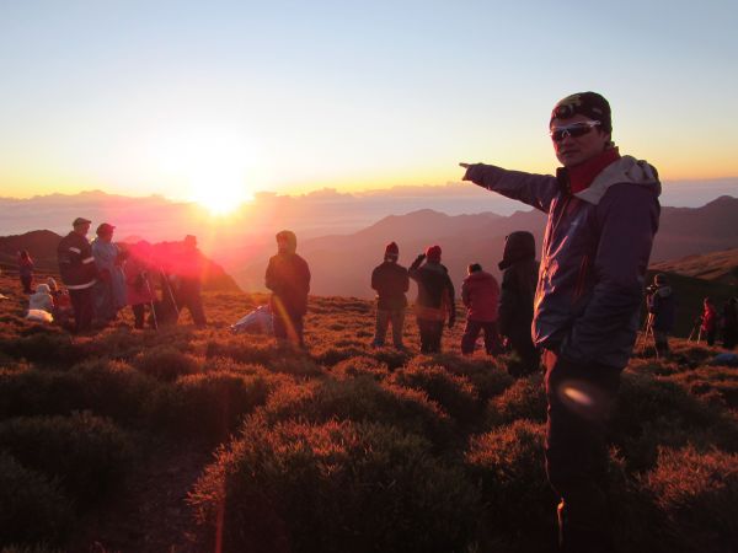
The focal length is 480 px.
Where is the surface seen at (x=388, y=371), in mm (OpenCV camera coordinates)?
(332, 1660, 8328)

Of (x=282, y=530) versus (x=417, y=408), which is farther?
(x=417, y=408)

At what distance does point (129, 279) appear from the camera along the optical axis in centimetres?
1299

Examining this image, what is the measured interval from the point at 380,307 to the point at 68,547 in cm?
887

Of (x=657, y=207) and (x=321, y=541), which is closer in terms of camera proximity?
(x=657, y=207)

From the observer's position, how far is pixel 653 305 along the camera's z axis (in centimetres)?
1422

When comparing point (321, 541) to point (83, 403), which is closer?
point (321, 541)

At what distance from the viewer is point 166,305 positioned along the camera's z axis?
13375mm

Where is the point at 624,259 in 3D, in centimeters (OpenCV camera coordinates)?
(132, -9, 247)

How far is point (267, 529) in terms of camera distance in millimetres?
3439

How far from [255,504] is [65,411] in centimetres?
369

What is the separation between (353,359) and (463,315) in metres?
26.4

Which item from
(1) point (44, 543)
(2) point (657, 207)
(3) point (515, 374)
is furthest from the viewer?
(3) point (515, 374)

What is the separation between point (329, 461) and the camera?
3711 mm

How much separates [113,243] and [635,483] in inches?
509

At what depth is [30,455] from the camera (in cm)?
434

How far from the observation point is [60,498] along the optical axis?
12.0ft

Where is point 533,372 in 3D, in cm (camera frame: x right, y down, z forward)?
(262, 154, 763)

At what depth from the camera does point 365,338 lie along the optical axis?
15078 millimetres

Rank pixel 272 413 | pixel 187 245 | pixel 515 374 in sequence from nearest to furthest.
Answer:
1. pixel 272 413
2. pixel 515 374
3. pixel 187 245

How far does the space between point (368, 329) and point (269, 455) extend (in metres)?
14.5

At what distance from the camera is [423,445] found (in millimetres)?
4457

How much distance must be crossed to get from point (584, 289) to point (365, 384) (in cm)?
380
